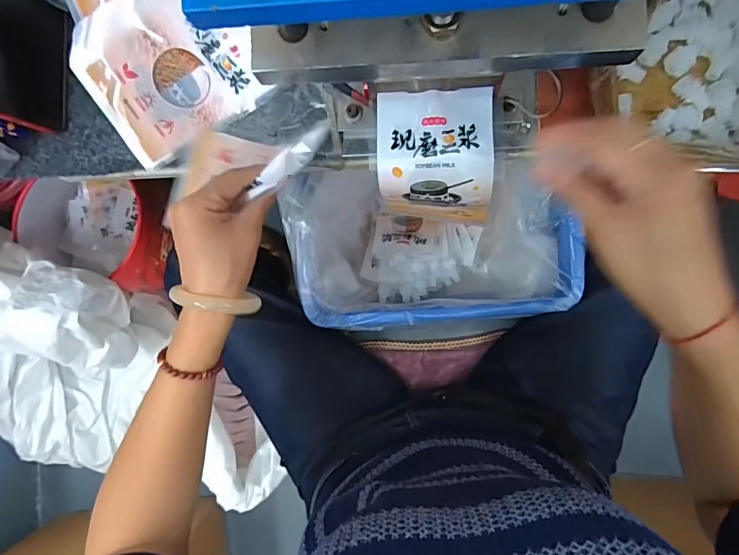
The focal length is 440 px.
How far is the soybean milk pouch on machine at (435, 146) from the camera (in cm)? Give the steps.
Edges: (434, 90), (433, 218)
Real size ≈ 11.5 cm
Size in the image = √((434 − 433)² + (218 − 90)²) = 128 px
Depth = focal length × real size / size in the image = 440 × 11.5 / 128 = 39.5 cm
